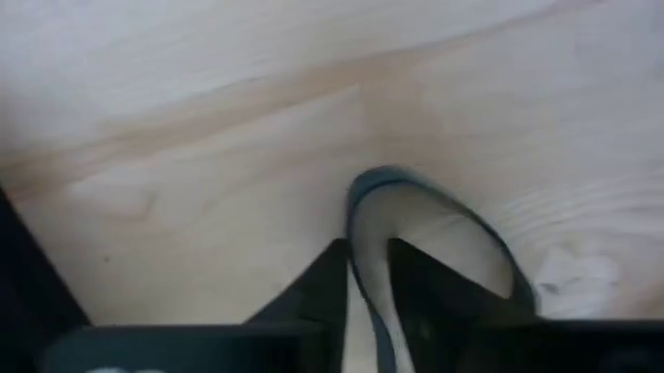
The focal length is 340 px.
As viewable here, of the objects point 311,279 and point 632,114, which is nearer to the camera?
point 311,279

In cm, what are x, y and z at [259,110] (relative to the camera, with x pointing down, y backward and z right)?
(-2.3, -9.6, -2.2)

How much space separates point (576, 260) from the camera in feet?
0.366

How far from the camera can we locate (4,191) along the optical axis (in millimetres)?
104

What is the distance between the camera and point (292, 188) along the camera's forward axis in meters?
0.104

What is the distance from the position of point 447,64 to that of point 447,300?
0.063 m

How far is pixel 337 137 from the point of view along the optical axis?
99mm

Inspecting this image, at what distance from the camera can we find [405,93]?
9.5cm

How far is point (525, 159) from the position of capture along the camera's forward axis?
0.101 meters

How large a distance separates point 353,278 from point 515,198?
0.188 ft

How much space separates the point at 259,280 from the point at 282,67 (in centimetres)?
6.9

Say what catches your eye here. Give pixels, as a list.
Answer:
- black rubber band (436, 223)

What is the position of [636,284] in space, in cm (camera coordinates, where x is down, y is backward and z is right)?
(3.2, -11.4, 10.4)

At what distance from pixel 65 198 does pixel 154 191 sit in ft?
0.094

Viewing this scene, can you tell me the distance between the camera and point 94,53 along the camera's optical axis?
0.299 ft

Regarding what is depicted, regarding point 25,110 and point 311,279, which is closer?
point 311,279

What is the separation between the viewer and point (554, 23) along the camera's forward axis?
89 mm
